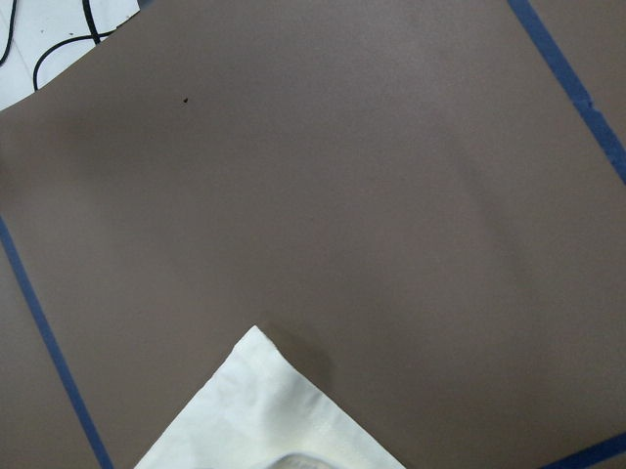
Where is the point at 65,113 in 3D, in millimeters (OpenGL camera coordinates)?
(-193, 92, -349)

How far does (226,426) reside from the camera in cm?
30.8

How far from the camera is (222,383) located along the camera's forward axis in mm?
312

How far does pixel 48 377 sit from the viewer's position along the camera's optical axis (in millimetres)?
346

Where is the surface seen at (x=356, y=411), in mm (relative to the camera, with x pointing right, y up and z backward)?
(27, -115, -291)

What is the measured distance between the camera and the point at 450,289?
0.280 metres

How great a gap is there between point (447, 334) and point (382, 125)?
13.8 cm

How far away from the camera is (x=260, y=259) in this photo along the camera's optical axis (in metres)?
0.310

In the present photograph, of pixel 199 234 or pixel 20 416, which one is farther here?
pixel 20 416

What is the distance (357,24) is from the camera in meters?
0.298

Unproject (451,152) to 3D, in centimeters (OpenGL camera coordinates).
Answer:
(8.5, 5.0, -28.2)

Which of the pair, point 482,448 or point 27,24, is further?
point 27,24

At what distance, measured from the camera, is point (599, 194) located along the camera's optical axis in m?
0.261

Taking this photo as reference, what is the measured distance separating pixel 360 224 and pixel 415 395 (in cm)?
11.3

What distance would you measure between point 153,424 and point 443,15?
34.2cm

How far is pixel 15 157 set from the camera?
14.10 inches

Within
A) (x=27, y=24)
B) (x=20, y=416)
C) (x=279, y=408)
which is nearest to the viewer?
(x=279, y=408)

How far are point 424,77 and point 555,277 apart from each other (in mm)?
146

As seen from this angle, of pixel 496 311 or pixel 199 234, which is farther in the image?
pixel 199 234

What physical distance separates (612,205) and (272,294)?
0.214 metres

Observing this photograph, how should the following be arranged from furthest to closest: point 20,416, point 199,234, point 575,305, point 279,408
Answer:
point 20,416, point 199,234, point 279,408, point 575,305

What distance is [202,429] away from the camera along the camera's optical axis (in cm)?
31.3

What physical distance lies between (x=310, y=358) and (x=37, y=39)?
1.465 feet
